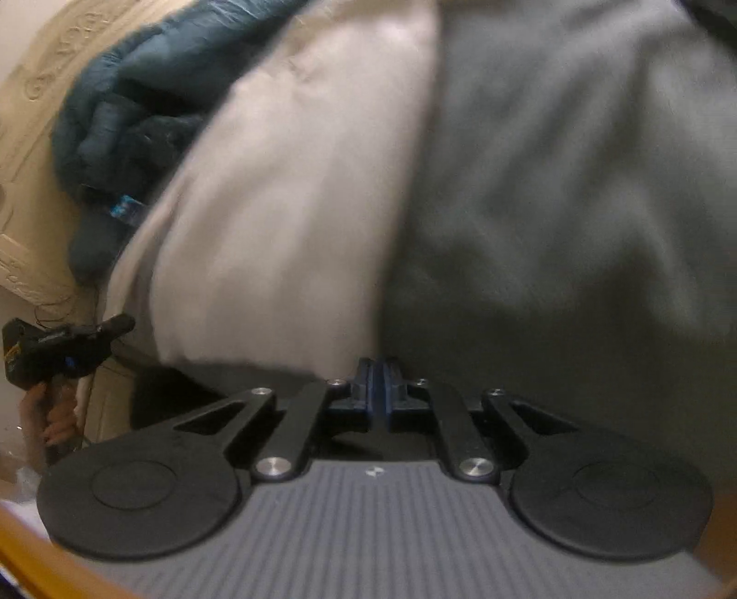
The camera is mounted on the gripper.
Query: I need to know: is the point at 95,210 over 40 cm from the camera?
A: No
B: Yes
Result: B
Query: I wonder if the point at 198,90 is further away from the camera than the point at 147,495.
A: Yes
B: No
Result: A
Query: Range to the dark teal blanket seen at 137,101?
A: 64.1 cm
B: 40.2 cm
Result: A
